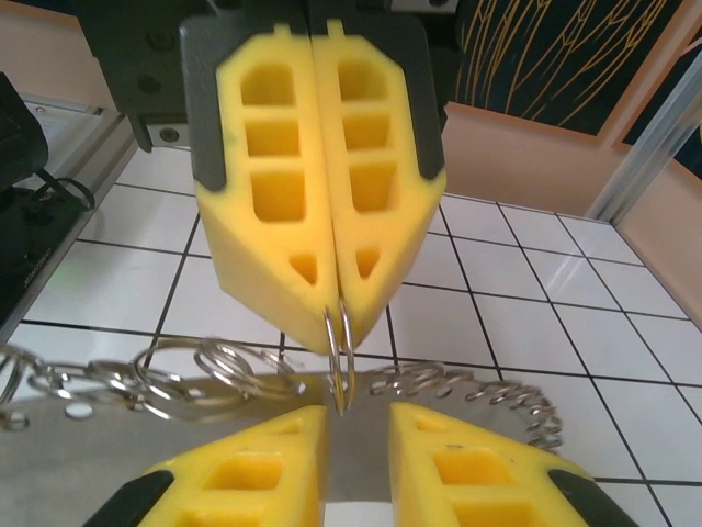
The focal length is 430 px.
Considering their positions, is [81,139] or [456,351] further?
[81,139]

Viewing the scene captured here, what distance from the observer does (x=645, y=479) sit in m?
0.348

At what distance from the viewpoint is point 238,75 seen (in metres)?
0.086

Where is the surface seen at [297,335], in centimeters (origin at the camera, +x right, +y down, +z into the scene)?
(-1.1, 1.4, 9.1)

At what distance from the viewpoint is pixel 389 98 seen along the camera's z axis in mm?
91

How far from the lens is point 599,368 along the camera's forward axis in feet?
1.420

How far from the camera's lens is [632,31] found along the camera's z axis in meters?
0.557

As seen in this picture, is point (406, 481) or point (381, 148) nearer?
point (406, 481)

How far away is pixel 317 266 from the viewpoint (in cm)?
8.2

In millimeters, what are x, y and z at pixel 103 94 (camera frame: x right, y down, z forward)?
(-331, -231, 574)

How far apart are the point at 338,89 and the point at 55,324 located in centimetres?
34.0

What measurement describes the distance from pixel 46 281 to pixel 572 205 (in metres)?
0.737

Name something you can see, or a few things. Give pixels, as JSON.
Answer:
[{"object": "keyring", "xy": [342, 399]}]

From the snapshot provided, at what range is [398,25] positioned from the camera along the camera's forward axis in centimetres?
9.5

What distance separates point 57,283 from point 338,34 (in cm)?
36.6

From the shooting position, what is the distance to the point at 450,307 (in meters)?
0.449

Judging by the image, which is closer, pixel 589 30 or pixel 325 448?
pixel 325 448

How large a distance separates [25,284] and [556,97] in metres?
0.664
